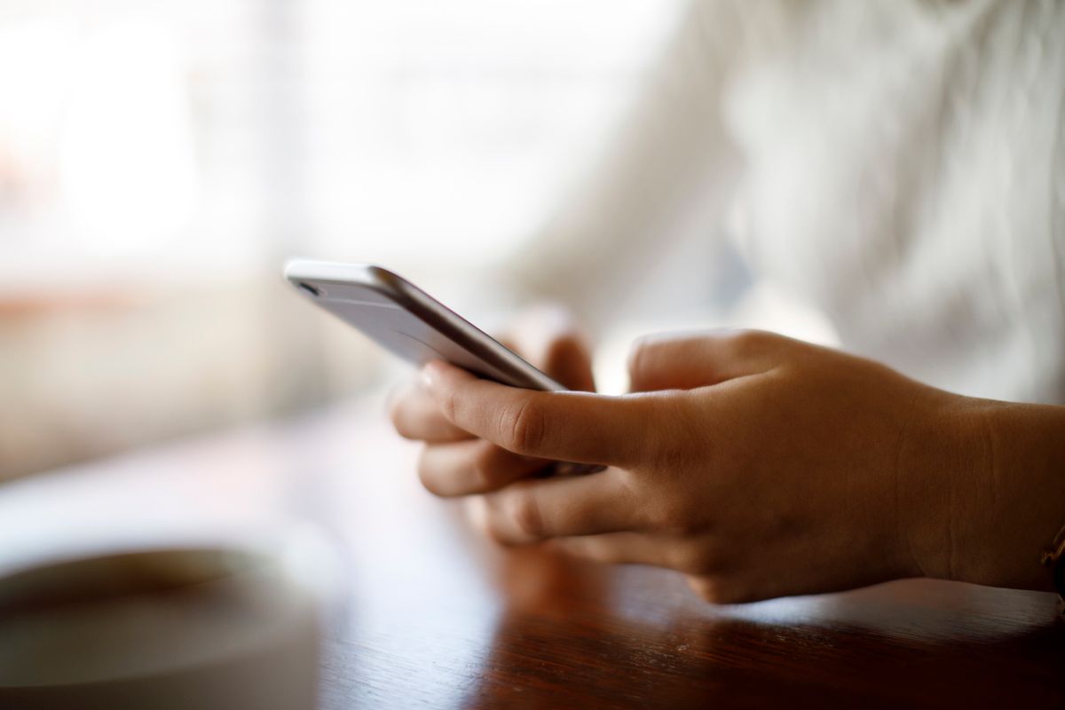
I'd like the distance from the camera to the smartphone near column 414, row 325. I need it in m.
0.406m
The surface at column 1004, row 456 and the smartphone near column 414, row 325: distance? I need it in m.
0.183m
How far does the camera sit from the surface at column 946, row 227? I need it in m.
0.600m
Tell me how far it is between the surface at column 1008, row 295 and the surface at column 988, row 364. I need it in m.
0.046m
